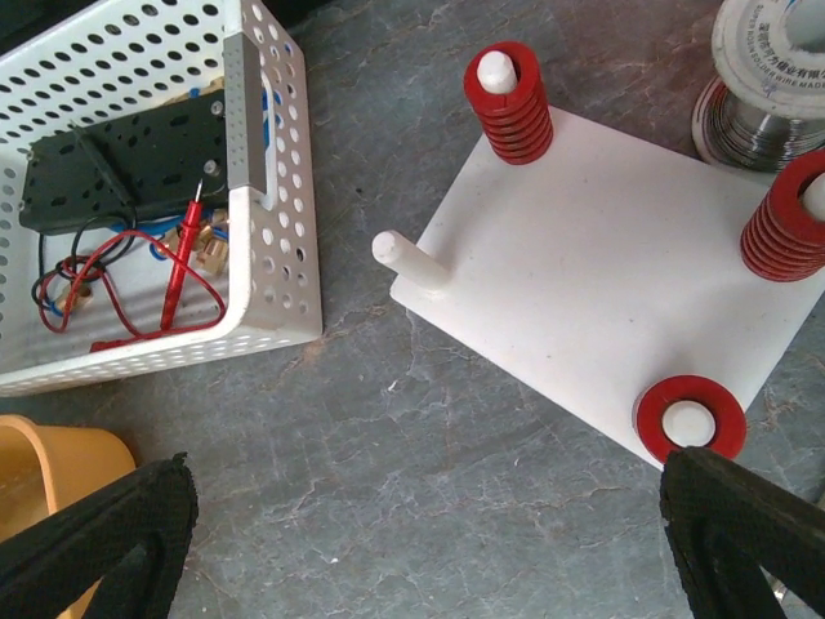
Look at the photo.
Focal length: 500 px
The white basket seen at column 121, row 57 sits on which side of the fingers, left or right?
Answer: left
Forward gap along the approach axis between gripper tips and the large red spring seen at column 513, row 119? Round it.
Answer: 14 centimetres
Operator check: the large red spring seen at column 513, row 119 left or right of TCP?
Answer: right
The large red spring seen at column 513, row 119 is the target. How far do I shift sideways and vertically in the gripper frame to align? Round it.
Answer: right by 4 centimetres, up by 5 centimetres
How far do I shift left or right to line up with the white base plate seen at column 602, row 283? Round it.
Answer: right by 8 centimetres
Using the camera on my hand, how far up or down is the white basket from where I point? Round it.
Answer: up by 7 centimetres
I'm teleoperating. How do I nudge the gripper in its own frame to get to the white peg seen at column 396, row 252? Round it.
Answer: left by 1 centimetre, up by 0 centimetres, forward by 11 centimetres
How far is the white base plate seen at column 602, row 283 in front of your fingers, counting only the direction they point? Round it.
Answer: 13 centimetres
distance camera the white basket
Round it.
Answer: 31 centimetres
